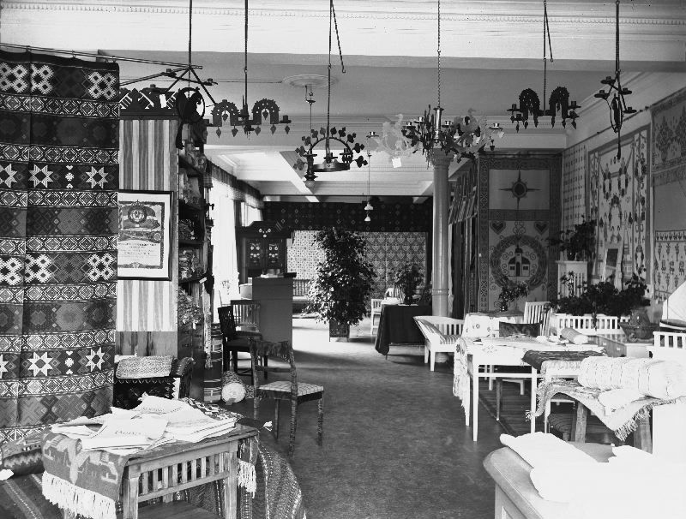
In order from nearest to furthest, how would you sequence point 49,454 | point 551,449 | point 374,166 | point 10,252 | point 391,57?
point 551,449 < point 49,454 < point 10,252 < point 391,57 < point 374,166

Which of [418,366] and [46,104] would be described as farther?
[418,366]

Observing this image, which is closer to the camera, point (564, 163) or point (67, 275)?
point (67, 275)

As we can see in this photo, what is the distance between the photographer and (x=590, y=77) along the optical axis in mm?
8234

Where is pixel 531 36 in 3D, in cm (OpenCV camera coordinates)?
(168, -199, 611)

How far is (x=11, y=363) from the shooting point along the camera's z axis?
413 centimetres

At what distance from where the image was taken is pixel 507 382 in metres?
9.32

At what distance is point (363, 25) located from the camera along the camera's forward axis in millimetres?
6043

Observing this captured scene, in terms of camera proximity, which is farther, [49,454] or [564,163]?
[564,163]

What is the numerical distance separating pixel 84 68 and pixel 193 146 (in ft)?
7.93

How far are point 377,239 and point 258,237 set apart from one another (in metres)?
10.4

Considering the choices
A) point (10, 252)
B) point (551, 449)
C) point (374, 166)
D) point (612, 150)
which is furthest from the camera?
point (374, 166)

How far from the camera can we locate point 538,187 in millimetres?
11609

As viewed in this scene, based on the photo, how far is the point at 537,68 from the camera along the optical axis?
20.9 feet

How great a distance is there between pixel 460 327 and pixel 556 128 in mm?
3548

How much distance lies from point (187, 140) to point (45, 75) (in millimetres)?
2035

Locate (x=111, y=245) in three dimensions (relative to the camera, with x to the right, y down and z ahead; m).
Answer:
(-1.50, -0.09, 4.45)

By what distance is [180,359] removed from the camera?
19.7 ft

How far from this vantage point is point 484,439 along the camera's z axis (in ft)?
21.0

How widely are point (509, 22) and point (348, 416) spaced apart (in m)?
4.28

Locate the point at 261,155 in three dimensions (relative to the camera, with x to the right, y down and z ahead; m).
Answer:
(-1.70, -2.19, 14.35)

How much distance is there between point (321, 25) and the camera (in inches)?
237

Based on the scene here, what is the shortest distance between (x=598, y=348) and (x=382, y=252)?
643 inches
